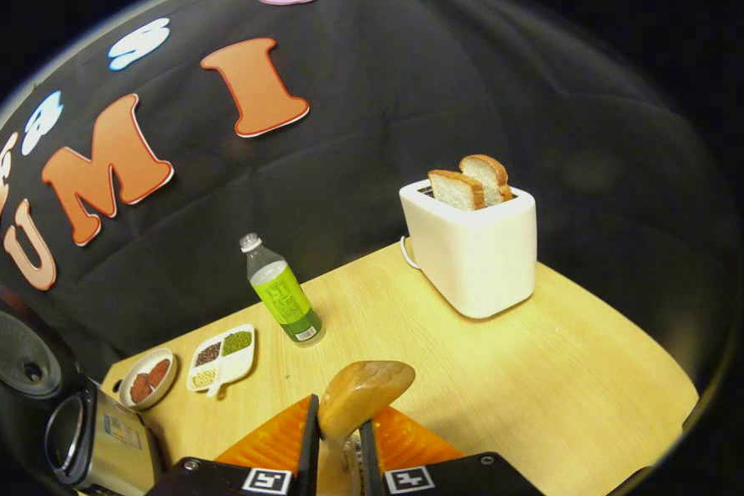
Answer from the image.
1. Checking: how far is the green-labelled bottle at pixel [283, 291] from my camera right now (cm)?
The estimated depth of the green-labelled bottle at pixel [283, 291] from the camera is 36.0 centimeters.
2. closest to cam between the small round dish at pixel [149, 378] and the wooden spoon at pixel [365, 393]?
Comparing how far the small round dish at pixel [149, 378] and the wooden spoon at pixel [365, 393] are from the camera, the nearer is the wooden spoon.
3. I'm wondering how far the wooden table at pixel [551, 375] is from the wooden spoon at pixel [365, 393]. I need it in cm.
The wooden spoon at pixel [365, 393] and the wooden table at pixel [551, 375] are 25.2 centimeters apart.
